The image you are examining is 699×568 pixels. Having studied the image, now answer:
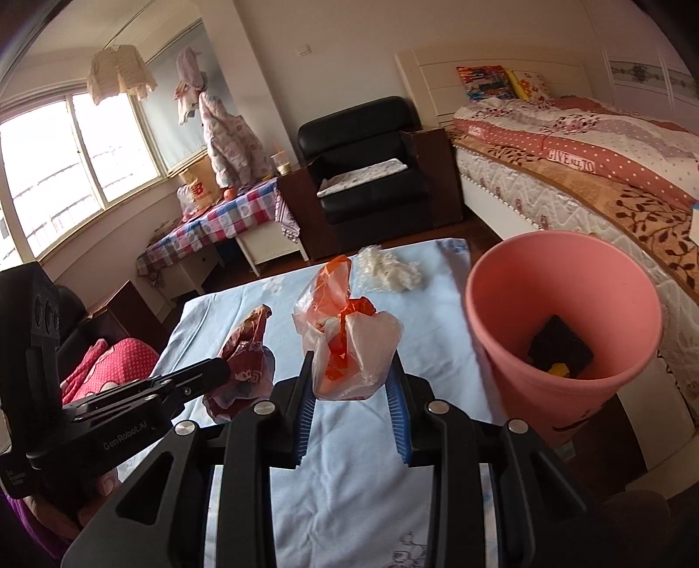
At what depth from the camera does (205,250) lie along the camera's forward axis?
6.350ft

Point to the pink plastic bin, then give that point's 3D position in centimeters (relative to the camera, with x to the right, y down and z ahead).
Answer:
[563,345], at (31.1, 8.4, 29.8)

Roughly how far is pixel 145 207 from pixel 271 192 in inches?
52.30

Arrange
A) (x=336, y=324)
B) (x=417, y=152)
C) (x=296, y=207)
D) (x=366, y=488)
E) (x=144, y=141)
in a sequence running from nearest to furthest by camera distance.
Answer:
(x=336, y=324) < (x=366, y=488) < (x=417, y=152) < (x=296, y=207) < (x=144, y=141)

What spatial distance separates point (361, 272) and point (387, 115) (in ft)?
5.441

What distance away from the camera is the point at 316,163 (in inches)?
58.18

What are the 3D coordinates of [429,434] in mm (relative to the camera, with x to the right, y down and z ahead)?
(24, 45, 71)

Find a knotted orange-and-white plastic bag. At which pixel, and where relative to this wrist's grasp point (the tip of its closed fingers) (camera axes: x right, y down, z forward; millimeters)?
(349, 345), offset (-2, -13, -20)

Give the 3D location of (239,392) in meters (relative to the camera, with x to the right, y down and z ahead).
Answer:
(-0.080, 0.075, 0.170)

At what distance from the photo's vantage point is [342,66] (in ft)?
4.814

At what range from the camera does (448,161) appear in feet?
3.964

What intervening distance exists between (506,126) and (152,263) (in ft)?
7.508

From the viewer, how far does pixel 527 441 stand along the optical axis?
0.058m

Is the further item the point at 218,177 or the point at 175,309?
the point at 175,309

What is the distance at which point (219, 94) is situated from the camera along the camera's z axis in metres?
1.538

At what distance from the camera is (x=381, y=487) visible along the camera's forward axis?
0.161 meters

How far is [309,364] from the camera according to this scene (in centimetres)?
10.9

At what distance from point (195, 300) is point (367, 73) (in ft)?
6.293

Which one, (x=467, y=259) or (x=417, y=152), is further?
(x=417, y=152)
